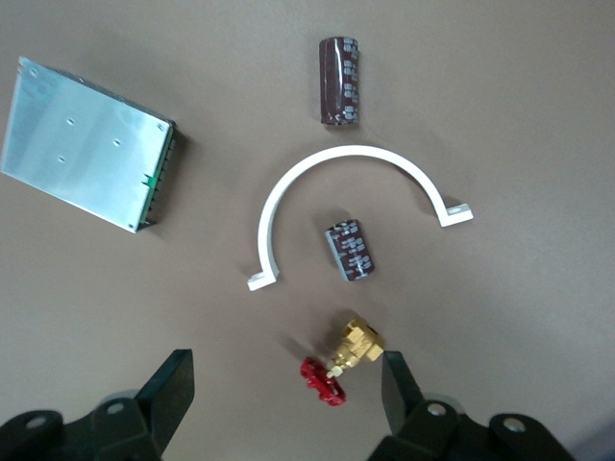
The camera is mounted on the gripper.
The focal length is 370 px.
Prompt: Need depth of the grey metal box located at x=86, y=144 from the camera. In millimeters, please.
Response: 303 mm, roughly.

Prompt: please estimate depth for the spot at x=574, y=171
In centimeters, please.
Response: 30.1 cm.

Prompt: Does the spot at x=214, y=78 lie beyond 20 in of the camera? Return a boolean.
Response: false

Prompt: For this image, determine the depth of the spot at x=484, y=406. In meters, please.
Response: I'd say 0.358 m.

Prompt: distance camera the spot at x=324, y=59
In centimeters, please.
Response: Estimated at 28.1 cm.

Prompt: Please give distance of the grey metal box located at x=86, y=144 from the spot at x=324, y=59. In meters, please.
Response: Roughly 0.204 m in a straight line.

